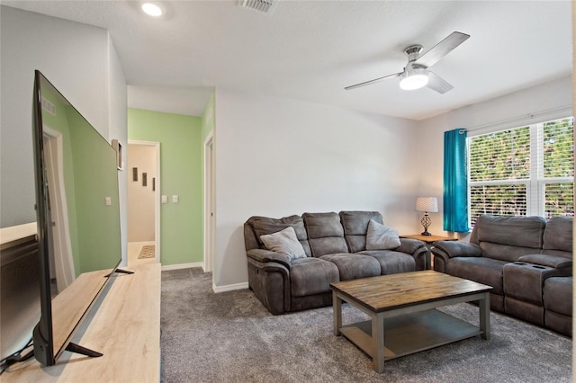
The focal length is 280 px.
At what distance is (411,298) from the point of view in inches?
80.4

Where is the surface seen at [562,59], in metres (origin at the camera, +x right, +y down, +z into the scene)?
(2.78, -1.34, 2.82)

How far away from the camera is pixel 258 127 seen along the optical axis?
381cm

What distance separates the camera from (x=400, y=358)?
201 cm

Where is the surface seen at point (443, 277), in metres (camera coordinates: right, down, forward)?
(1.45, 0.80, 2.59)

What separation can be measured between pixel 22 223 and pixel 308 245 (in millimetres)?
2758

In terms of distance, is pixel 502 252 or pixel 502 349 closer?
pixel 502 349

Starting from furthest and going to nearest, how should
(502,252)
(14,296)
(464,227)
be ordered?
(464,227) → (502,252) → (14,296)

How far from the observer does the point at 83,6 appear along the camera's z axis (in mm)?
1986

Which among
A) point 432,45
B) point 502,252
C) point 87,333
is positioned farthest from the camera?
point 502,252

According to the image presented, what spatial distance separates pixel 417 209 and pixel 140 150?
6486 mm

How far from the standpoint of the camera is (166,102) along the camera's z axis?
4.02 meters

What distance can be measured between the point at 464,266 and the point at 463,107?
8.43ft

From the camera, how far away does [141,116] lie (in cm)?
437

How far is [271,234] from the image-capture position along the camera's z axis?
3.40 metres

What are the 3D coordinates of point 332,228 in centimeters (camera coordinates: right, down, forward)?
(61, 51, 383)

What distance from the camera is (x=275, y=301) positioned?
277 centimetres

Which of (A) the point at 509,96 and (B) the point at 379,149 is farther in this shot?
(B) the point at 379,149

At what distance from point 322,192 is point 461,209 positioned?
213cm

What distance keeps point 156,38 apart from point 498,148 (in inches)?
175

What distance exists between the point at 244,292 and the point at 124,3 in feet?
10.0

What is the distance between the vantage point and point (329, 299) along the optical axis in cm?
299

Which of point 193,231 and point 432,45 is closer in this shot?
point 432,45
